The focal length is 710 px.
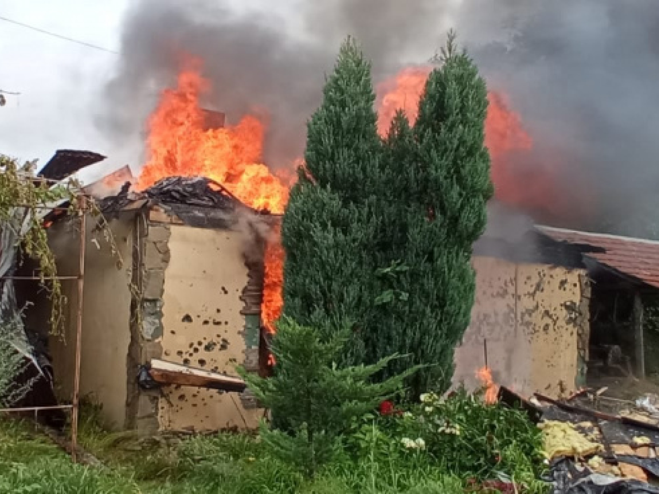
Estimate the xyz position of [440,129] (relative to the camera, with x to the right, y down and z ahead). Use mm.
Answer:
(1193, -1260, 7738)

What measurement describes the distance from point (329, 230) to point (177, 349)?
259cm

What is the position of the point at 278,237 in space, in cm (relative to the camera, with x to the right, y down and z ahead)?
(-66, -13, 926)

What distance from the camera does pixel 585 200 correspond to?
18.5 meters

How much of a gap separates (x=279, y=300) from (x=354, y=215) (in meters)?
2.47

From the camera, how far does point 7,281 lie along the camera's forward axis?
9.58 m

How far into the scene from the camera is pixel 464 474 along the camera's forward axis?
20.6ft

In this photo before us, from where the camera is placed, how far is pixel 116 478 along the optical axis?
606cm

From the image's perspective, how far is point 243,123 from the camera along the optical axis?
39.6 feet

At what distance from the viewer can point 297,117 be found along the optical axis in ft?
43.0

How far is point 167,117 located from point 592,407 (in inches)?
312

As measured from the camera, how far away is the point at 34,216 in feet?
16.9

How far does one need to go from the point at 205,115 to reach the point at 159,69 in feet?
7.68

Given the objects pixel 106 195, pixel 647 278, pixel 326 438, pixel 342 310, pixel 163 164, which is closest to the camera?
pixel 326 438

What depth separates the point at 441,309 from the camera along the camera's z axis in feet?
24.8

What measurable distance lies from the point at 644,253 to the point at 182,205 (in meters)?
11.4

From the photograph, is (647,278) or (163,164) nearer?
(163,164)

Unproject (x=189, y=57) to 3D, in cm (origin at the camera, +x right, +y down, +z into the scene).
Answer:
(-267, -362, 1348)

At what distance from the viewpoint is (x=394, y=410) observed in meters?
7.05

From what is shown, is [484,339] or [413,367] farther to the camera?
[484,339]

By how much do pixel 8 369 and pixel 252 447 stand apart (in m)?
2.57

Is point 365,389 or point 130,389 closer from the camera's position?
point 365,389

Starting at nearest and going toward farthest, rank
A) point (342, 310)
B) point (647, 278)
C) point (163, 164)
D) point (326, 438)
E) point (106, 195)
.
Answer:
point (326, 438), point (342, 310), point (106, 195), point (163, 164), point (647, 278)
